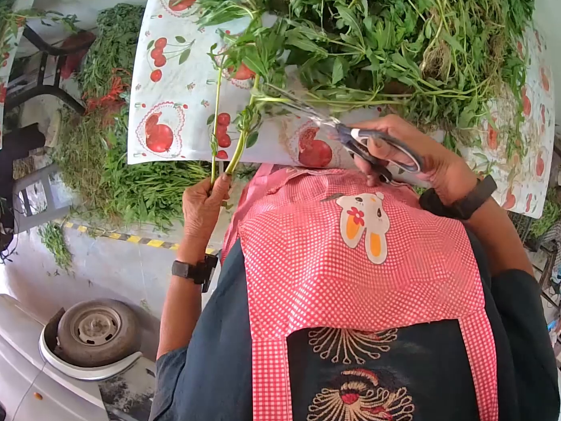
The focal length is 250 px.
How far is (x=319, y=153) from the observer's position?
1.430 ft

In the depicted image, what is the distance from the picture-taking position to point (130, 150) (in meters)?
0.432

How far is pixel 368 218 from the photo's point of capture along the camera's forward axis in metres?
0.221

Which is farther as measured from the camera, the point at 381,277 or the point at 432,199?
the point at 432,199

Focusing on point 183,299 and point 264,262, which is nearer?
point 264,262

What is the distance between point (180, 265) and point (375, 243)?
282 mm

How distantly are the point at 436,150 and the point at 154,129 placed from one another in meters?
0.463

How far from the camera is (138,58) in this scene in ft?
1.210

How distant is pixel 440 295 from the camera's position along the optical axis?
0.157 m

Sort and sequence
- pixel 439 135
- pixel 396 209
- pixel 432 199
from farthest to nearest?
pixel 439 135 → pixel 432 199 → pixel 396 209

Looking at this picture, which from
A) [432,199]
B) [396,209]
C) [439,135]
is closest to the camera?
[396,209]

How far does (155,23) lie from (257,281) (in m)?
0.507

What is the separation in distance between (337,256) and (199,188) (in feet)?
0.901

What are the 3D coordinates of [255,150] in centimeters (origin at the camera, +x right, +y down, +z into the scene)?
(-4.4, -10.6, 43.1)

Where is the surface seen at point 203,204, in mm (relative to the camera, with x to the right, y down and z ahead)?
(-120, -9, 375)

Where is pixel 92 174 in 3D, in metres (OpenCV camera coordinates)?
(-1.023, -0.204, 1.053)

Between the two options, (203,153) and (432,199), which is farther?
(203,153)

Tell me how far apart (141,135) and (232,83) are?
0.204 meters

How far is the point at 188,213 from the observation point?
0.376 m

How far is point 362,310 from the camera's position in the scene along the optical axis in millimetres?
163

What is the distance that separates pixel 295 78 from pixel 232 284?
35.6 cm

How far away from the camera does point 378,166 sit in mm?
297

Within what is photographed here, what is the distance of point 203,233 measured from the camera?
38.0 centimetres
